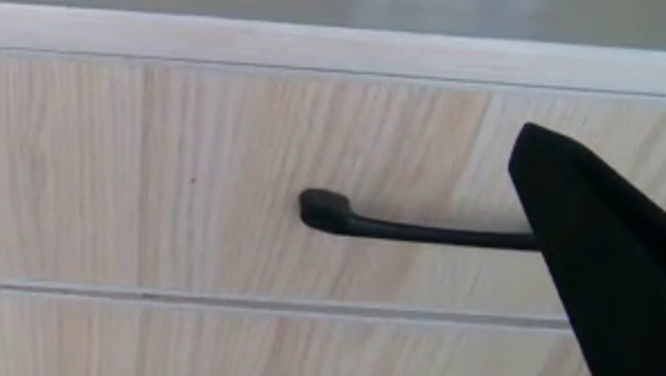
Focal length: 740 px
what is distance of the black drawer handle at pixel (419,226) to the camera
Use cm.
32.6
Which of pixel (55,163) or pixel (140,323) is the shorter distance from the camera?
pixel (55,163)
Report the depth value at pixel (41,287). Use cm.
33.2
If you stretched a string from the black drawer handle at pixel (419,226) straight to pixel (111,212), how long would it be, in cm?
13.3
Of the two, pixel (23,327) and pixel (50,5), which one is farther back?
pixel (23,327)
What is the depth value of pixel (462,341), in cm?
38.9
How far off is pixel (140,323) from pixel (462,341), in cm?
16.2
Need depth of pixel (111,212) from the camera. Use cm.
30.9
